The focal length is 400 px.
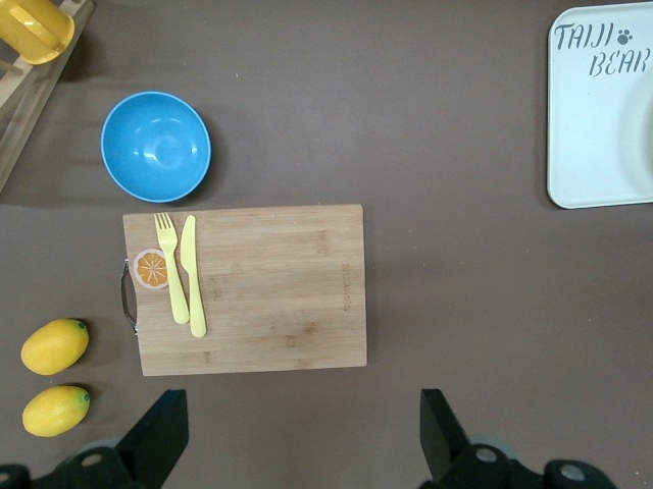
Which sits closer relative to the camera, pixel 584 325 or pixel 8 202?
pixel 8 202

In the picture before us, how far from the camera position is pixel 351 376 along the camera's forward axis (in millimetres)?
596

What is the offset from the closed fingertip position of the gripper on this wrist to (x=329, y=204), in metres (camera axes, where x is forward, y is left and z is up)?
(0.394, -0.009, 0.125)

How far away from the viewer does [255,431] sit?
1.983 feet

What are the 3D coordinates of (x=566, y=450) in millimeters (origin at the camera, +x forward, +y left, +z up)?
(627, -379, -324)

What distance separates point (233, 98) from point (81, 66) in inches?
8.00

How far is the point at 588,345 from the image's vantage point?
0.60 metres

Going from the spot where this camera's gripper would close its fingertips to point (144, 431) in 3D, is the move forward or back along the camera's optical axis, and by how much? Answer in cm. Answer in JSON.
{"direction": "back", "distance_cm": 4.6}

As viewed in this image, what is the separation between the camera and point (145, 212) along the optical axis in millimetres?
550

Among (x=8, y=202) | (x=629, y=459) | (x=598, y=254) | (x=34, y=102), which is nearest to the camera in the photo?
(x=34, y=102)

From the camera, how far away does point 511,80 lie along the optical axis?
1.776 ft

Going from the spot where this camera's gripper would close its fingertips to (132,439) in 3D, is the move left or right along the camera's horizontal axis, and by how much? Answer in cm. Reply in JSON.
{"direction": "left", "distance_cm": 4.8}

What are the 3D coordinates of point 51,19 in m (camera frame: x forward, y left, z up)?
(0.437, 0.309, 0.255)

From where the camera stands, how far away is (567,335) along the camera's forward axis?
59.8 centimetres

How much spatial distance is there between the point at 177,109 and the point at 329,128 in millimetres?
198

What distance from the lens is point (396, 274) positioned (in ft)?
1.89

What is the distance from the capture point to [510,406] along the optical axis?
612 mm

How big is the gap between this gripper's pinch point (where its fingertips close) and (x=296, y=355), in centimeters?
42.1

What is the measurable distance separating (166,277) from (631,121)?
0.69 metres

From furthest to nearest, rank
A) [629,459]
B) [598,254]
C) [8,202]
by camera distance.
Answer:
[629,459]
[598,254]
[8,202]

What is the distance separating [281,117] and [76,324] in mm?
404

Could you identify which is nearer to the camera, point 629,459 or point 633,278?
point 633,278

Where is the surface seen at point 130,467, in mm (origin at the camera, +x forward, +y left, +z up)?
(110, 56, -61)

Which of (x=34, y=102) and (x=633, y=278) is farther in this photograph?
(x=633, y=278)

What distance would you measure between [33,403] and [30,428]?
31 millimetres

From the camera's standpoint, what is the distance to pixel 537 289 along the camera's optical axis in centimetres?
58.6

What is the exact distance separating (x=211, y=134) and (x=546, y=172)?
474mm
